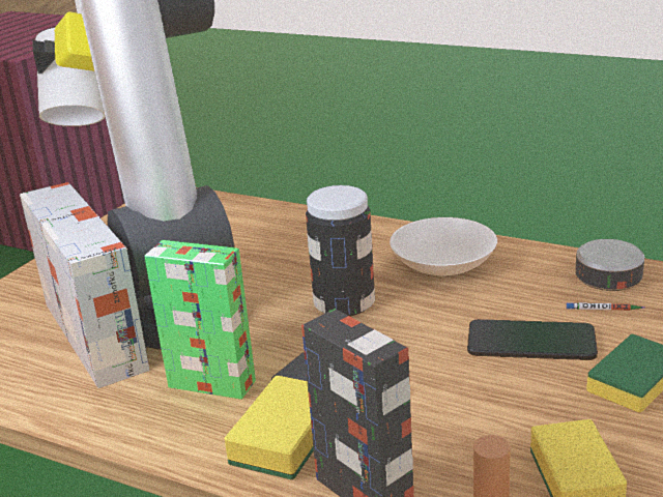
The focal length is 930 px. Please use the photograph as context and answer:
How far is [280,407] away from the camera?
94.0 cm

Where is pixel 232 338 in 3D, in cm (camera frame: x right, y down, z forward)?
(-10.3, 9.4, 97.7)

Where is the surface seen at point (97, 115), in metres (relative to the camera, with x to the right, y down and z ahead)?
(-0.341, -0.195, 1.373)

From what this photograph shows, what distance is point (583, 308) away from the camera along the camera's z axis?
44.27 inches

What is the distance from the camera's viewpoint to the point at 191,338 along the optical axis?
1.00 meters

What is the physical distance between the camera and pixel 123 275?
101.5 cm

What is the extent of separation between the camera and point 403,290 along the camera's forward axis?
47.29 inches

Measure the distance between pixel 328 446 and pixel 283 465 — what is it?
0.06 m

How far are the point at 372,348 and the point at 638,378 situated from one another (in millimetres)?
343

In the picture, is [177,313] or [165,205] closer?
[177,313]

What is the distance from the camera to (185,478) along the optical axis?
0.90 metres

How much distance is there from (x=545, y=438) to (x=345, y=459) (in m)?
0.19

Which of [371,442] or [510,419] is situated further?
[510,419]

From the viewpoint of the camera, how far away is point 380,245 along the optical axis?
1.32 metres

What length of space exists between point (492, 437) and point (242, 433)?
0.24m

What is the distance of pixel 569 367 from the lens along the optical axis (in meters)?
1.02

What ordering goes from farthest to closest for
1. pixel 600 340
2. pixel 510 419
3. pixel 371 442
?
1. pixel 600 340
2. pixel 510 419
3. pixel 371 442
